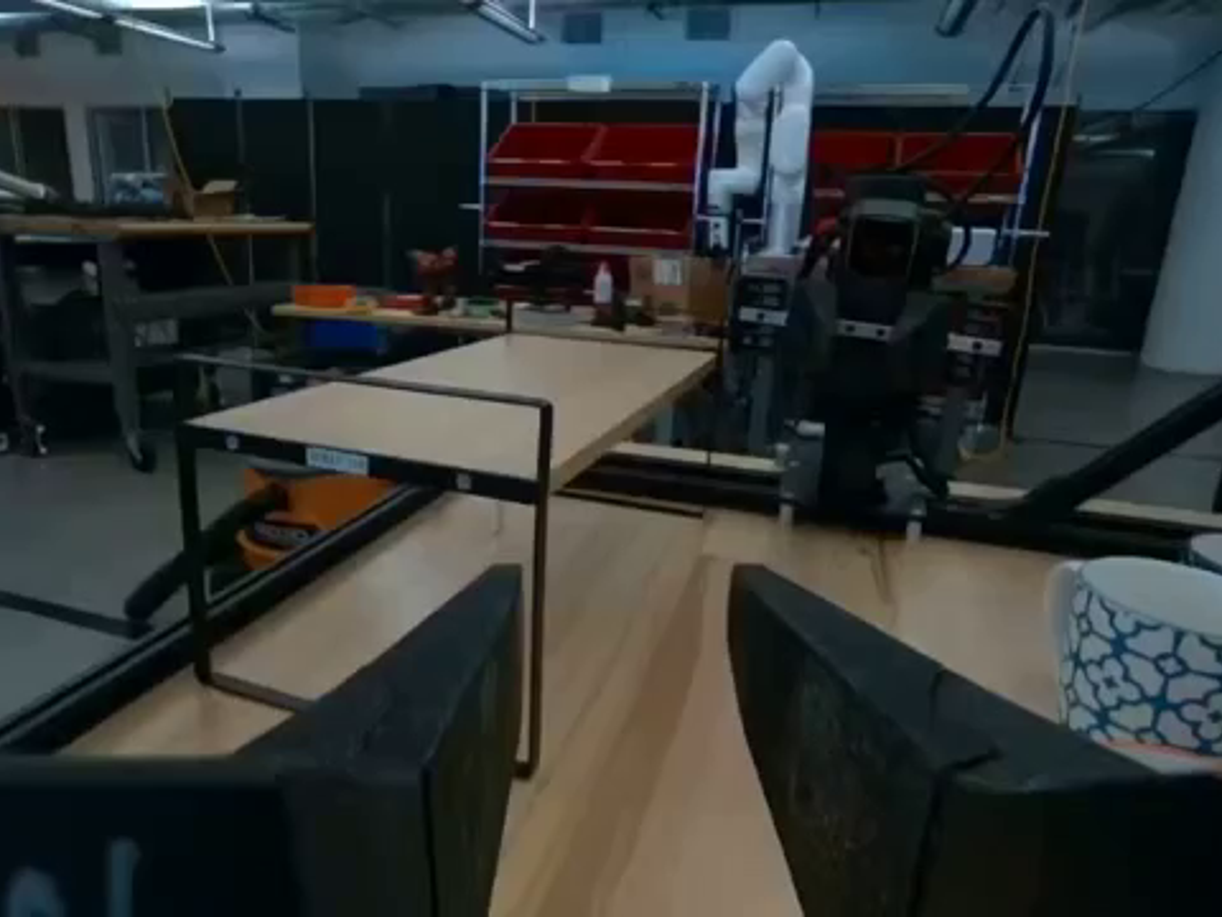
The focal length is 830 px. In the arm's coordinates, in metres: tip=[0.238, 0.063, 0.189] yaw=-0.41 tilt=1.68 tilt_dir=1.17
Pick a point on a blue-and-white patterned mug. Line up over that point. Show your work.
Blue-and-white patterned mug: pixel (1185, 645)
Going straight down, the gripper lands: below the picture
Error right in the picture ≈ 0.246 m
Error up in the picture ≈ 0.203 m
Picture right, in the arm's axes = (cos(yaw), sin(yaw)) = (cos(-0.41), sin(-0.41)) = (0.917, -0.399)
Picture up, in the arm's axes = (-sin(yaw), cos(yaw)) = (0.399, 0.917)
Move = error right · picture right + error up · picture up = 0.246 · (0.917, -0.399) + 0.203 · (0.399, 0.917) = (0.307, 0.088) m
Target = tip + move = (0.238, 0.063) + (0.307, 0.088) = (0.545, 0.151) m
Length of the move = √(0.307² + 0.088²) = 0.319 m
Lined up to begin with (within 0.02 m)? 0.319 ≥ 0.02, so no
